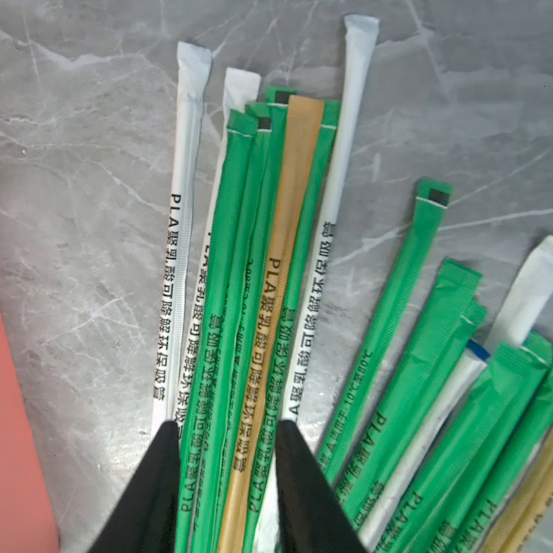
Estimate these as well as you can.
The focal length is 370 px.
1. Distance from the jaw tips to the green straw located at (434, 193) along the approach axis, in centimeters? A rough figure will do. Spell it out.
eight centimetres
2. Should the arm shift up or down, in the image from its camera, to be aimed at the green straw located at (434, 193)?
up
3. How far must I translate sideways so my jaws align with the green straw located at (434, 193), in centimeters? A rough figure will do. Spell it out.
eight centimetres right
